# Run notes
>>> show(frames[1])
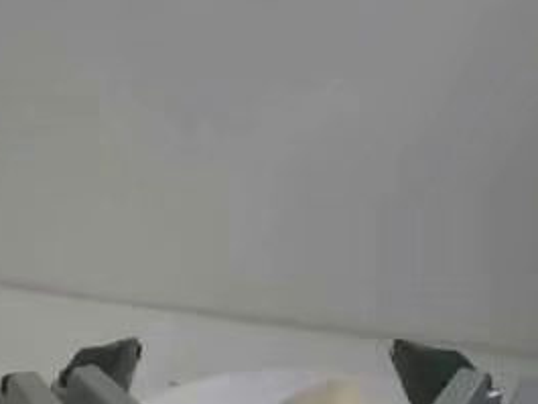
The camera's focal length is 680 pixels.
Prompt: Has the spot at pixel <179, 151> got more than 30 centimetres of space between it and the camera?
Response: Yep.

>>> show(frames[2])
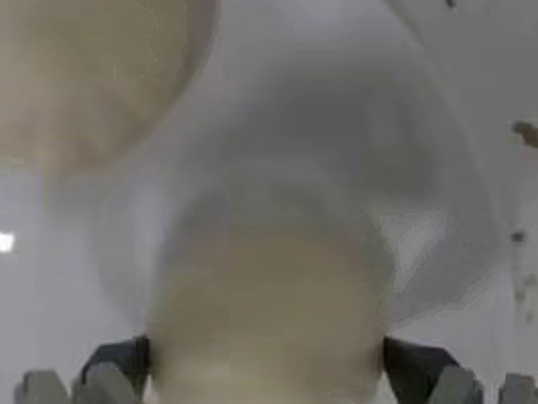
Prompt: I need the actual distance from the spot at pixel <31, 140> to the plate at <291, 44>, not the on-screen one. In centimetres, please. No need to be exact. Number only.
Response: 9

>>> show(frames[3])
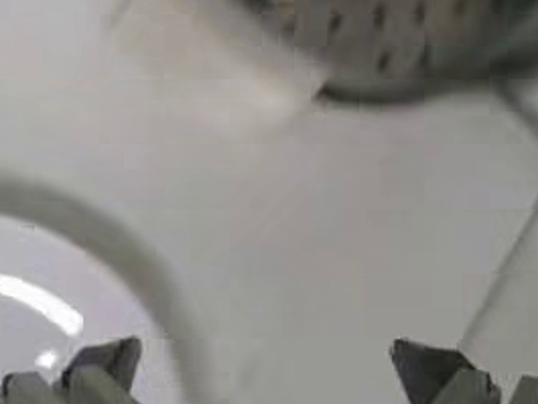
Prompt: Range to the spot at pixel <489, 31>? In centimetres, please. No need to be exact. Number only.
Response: 36

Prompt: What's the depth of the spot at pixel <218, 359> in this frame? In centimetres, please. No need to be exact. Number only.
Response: 48

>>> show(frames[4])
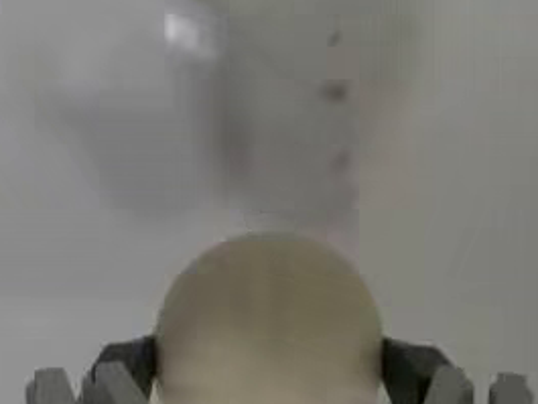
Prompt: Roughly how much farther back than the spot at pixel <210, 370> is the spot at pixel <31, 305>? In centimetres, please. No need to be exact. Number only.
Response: 8

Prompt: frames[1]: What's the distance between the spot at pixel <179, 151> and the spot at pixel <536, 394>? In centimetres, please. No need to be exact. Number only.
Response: 50

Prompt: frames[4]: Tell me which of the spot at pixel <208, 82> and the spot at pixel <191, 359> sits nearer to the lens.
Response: spot at pixel <191, 359>

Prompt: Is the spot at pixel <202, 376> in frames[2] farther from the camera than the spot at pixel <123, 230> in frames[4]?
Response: Nope.

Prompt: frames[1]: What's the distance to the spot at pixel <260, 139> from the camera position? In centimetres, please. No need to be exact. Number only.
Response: 62

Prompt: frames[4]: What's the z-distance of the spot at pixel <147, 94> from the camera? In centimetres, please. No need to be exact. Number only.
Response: 32

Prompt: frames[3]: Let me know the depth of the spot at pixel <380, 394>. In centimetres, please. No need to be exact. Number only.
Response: 53

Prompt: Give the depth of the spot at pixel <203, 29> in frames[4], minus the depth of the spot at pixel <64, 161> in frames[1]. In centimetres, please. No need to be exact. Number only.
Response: -33

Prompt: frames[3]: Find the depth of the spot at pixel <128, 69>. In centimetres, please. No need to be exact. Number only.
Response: 44

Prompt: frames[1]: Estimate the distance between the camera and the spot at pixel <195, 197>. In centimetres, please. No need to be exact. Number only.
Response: 64

